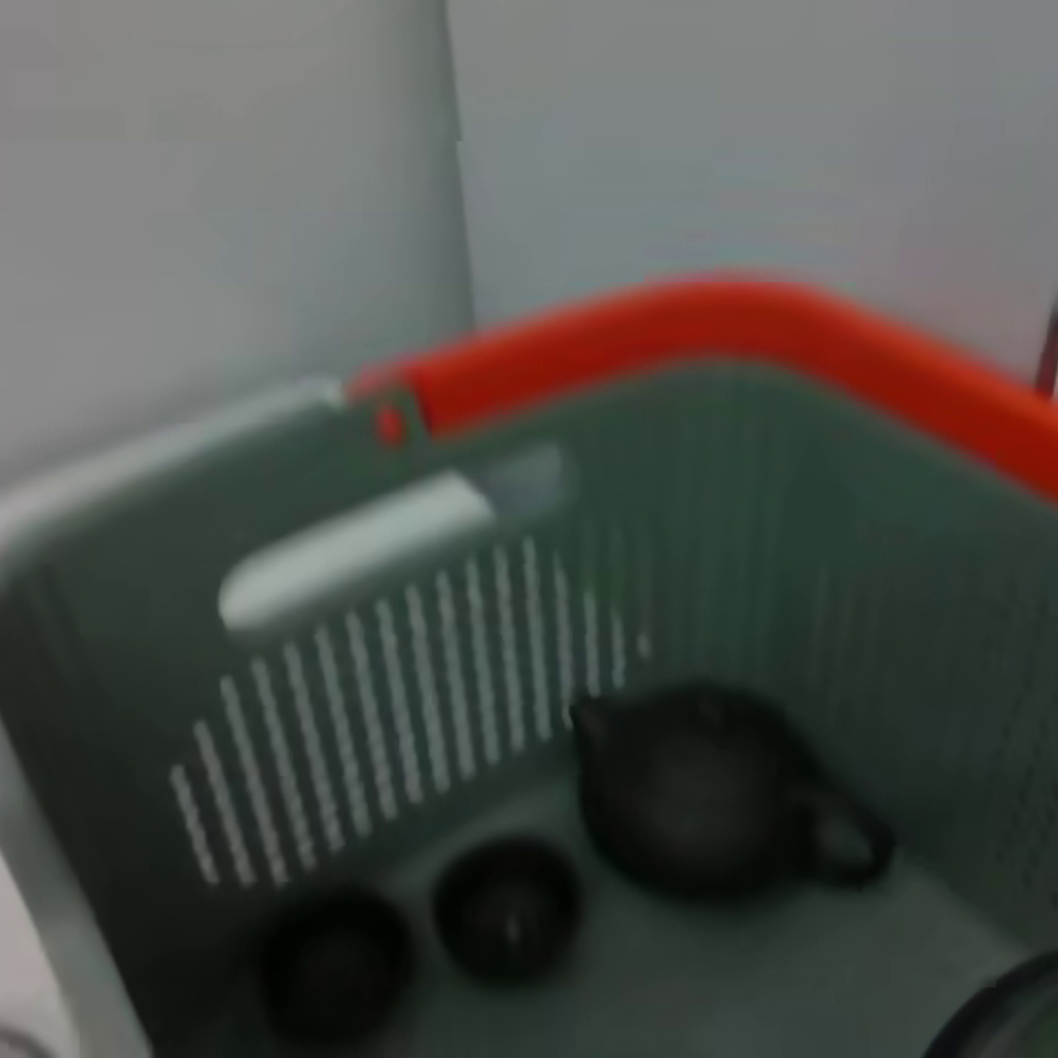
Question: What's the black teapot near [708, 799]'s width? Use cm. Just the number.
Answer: 8.4

